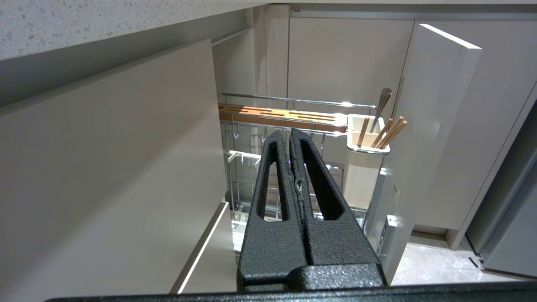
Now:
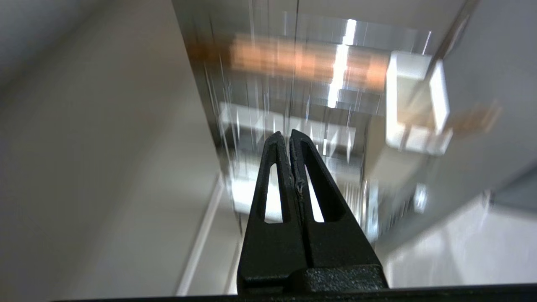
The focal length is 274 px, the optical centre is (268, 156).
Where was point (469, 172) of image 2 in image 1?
[414, 178]
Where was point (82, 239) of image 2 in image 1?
[152, 141]
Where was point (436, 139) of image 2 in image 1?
[381, 149]
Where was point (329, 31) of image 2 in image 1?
[312, 109]
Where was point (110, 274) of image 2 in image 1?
[155, 185]
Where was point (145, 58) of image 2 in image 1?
[196, 72]
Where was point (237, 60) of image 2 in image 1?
[244, 113]
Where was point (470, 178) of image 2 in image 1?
[415, 182]
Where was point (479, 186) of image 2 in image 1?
[420, 183]
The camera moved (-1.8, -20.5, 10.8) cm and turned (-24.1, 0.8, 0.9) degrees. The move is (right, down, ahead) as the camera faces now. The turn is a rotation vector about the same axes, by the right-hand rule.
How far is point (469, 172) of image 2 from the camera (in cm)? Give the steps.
Match in image 1: (414, 178)
Lens distortion: small
Without the rotation = (414, 178) rotated by (24.1, -0.8, -0.9) degrees = (417, 57)
Parallax in y = 57 − 172 = -115 px
Pixels from centre = 57 − 156 = -99 px
Depth = (focal length × move down − pixels from centre × move ahead) ÷ parallax = (274 × (-20.5) − (-99) × 10.8) ÷ (-115) = (-5617 − (-1069.2)) ÷ (-115) = -4547.8 ÷ (-115) = 39.5 cm
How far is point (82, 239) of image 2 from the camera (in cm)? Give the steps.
Match in image 1: (152, 141)
Lens distortion: small
Without the rotation = (152, 141) rotated by (24.1, -0.8, -0.9) degrees = (132, 17)
Parallax in y = 17 − 239 = -222 px
Pixels from centre = 17 − 156 = -139 px
Depth = (focal length × move down − pixels from centre × move ahead) ÷ parallax = (274 × (-20.5) − (-139) × 10.8) ÷ (-222) = (-5617 − (-1501.2)) ÷ (-222) = -4115.8 ÷ (-222) = 18.5 cm
